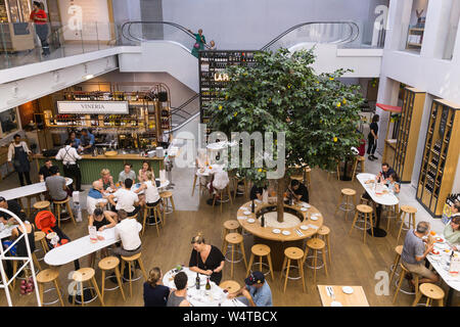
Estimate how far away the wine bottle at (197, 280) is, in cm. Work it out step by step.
Endpoints: (197, 272), (197, 289)
Actual size ≈ 22.5 cm
Size in pixels = 289 - 272 = 17 px
Focal length ≈ 360 px
Depth = focal length · actual size / size in pixels = 360 · 22.5 / 17 = 476.5 cm
